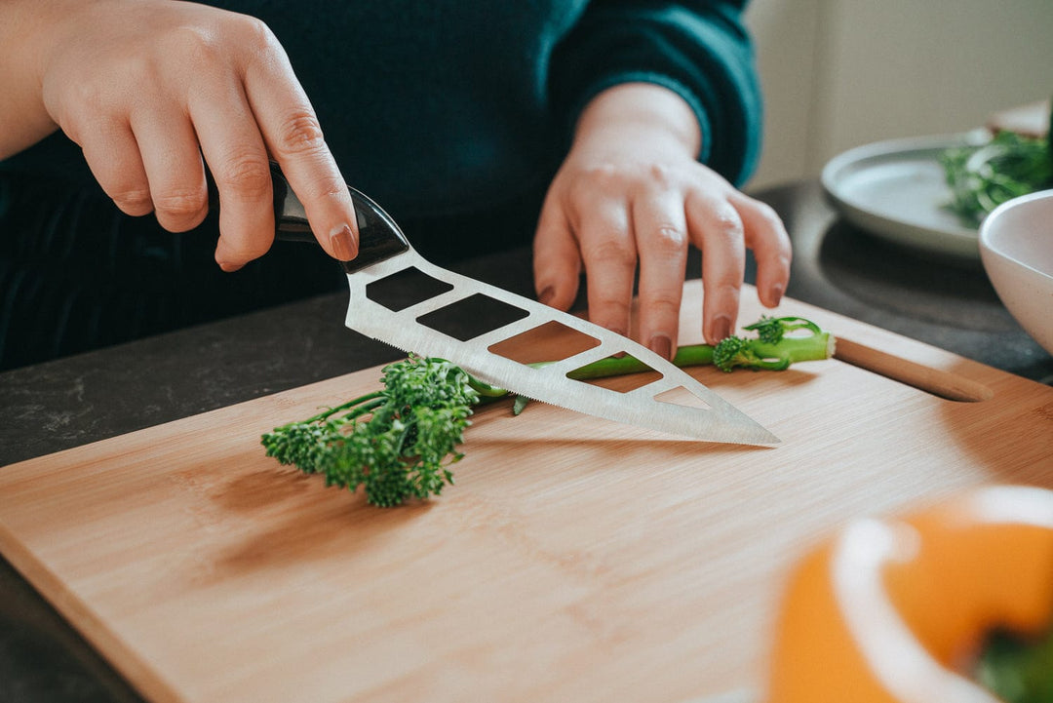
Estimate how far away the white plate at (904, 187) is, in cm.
92.7
